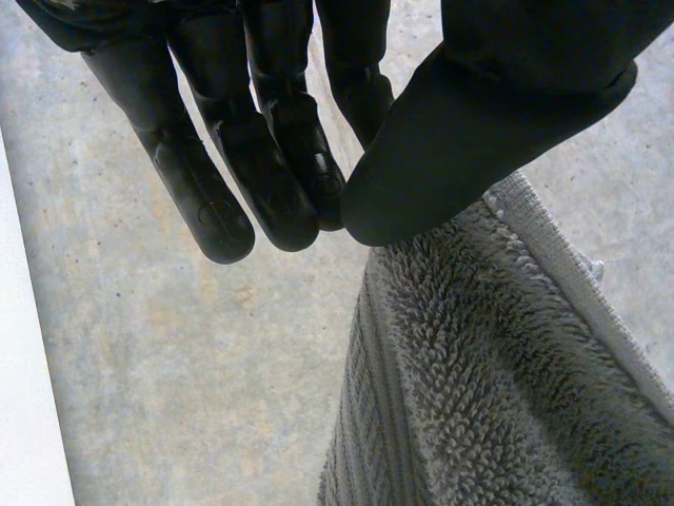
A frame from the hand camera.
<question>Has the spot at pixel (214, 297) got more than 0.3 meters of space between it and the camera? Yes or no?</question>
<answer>Yes.</answer>
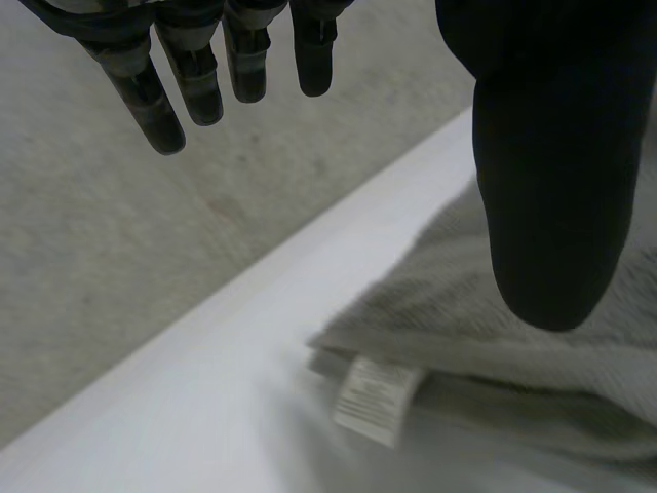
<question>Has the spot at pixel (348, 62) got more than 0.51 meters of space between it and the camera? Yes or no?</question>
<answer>Yes.</answer>
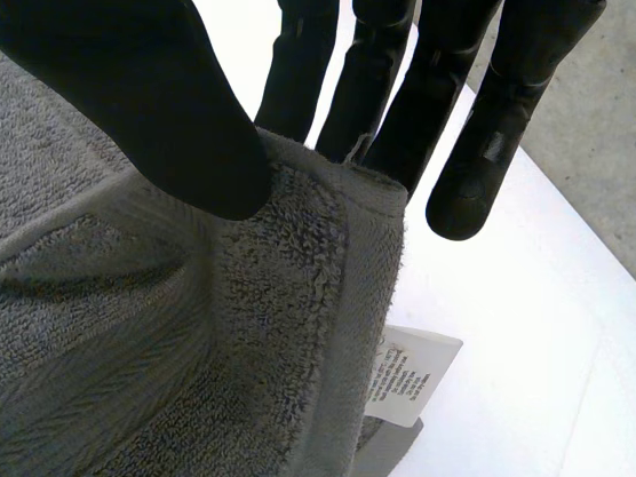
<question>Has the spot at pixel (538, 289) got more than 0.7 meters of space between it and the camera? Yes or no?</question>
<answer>No.</answer>
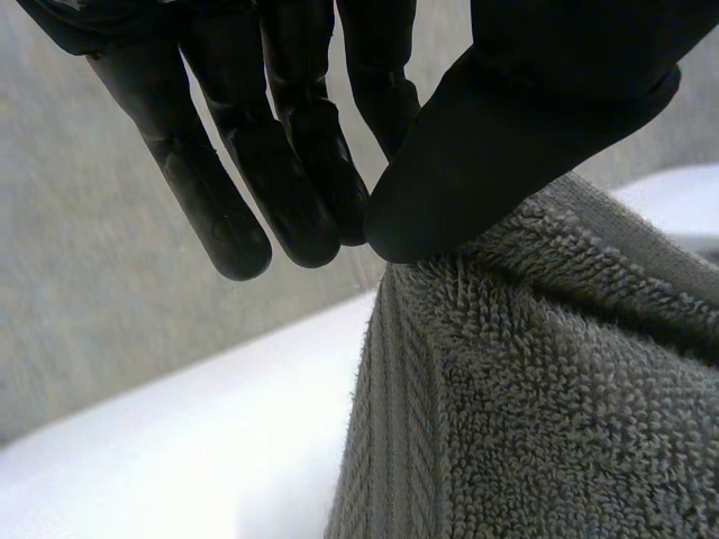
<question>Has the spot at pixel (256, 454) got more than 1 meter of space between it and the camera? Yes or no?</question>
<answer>No.</answer>
